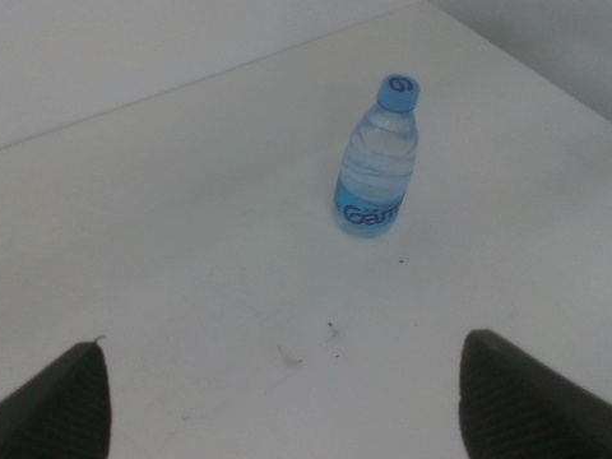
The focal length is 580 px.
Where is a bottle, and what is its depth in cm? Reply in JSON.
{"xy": [381, 148], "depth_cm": 47.5}
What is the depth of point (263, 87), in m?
0.704
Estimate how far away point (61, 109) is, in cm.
63.2
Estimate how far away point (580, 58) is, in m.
0.815
